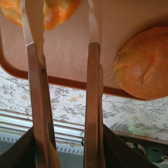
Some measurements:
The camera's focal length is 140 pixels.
how much further does the gripper need to advance to be level with the bun at <147, 64>
It's 0.072 m.
From the wrist camera's point of view, how high or low is the bun at <147, 64> relative to the gripper's aim?
0.025 m up in the tool frame.
Would you say the orange pastry at <48, 10> is less than 0.2 m from the gripper's fingertips?
Yes.
How far do I need to slide sideways to line up with the bun at <147, 64>?
Roughly 0.088 m right.
